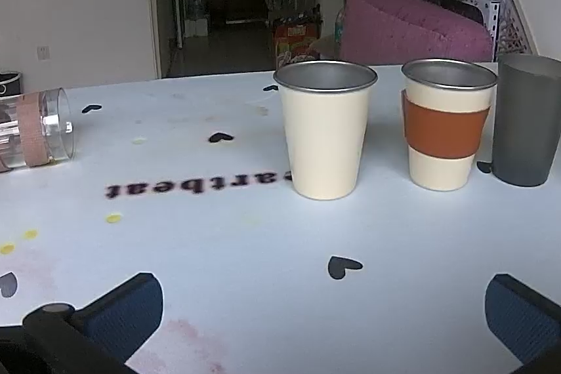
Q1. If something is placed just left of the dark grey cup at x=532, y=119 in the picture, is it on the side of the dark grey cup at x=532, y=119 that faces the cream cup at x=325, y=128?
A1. yes

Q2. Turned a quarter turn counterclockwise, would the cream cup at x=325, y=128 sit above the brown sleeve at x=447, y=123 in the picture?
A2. no

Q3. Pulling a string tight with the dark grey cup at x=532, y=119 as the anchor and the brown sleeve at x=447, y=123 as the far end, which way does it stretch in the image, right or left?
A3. left

